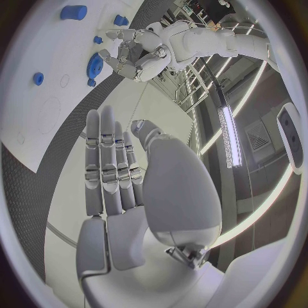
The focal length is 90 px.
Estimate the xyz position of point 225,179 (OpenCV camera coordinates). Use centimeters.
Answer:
(197.7, 55.5, 174.5)

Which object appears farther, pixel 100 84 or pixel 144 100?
pixel 144 100

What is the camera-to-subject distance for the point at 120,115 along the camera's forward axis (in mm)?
1043

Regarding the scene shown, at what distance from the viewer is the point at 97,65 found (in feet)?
0.488

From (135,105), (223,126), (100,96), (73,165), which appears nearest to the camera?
(100,96)

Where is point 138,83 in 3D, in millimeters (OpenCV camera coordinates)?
(-168, -782, 1060)

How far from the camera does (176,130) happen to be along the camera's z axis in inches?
55.34

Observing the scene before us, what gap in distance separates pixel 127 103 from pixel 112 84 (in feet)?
2.424

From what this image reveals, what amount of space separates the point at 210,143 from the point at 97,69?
6.831 feet

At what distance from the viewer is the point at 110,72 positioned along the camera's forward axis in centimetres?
26.3

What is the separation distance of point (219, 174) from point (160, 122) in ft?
6.814

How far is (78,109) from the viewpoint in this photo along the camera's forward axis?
0.197 m

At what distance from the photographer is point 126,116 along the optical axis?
3.540ft

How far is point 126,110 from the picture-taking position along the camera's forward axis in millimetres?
1064

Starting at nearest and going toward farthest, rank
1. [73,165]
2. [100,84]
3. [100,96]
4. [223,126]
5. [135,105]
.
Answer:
[100,84], [100,96], [223,126], [73,165], [135,105]

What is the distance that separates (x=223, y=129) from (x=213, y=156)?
2.163m

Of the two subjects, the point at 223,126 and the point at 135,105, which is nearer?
the point at 223,126

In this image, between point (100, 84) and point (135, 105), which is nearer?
point (100, 84)

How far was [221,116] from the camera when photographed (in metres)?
0.528

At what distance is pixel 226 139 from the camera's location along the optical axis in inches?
19.23

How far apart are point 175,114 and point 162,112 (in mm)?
258

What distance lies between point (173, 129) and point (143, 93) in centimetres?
65.7

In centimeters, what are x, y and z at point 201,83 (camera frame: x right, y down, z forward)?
(76.2, -84.2, 99.9)
